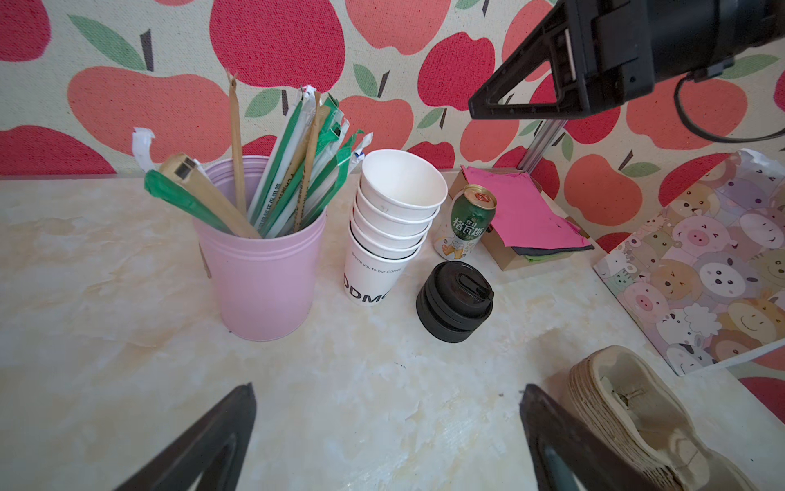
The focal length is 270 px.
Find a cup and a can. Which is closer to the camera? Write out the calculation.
Cup: pixel (402, 185), depth ≈ 30.1 cm
Can: pixel (459, 236), depth ≈ 42.7 cm
Comparison: 30.1 < 42.7
Closer: cup
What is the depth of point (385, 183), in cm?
30.1
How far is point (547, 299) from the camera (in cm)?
48.1
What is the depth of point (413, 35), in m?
0.471
